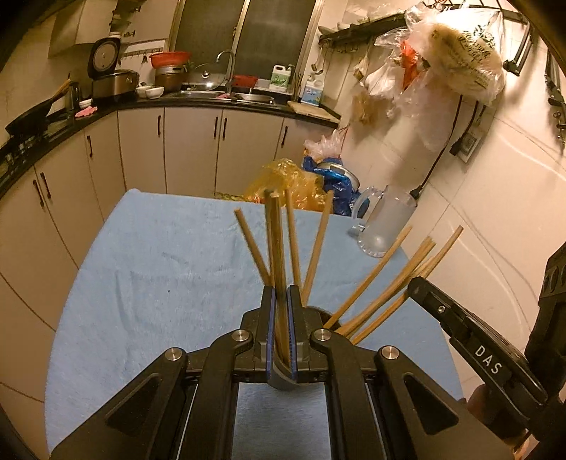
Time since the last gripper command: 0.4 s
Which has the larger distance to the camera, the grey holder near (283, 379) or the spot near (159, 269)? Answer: That would be the spot near (159, 269).
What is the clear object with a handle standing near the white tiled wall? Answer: It looks like a transparent jug or pitcher.
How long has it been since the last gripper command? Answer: 0.4 s
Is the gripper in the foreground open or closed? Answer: Closed or nearly closed
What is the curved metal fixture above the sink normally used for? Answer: Supplying running water
